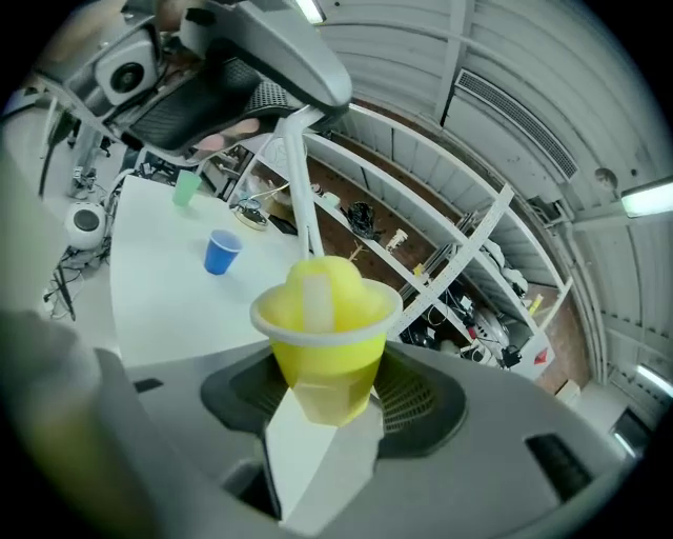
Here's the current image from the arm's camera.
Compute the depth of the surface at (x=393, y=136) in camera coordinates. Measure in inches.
About 44 in.
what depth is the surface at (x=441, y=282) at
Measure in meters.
About 0.93 m.
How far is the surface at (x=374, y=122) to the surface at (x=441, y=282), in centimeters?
About 141 cm.
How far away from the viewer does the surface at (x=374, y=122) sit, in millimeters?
About 1087 mm.
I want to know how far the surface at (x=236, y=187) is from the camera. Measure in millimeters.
About 1498 mm.
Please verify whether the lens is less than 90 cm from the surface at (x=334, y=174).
No.
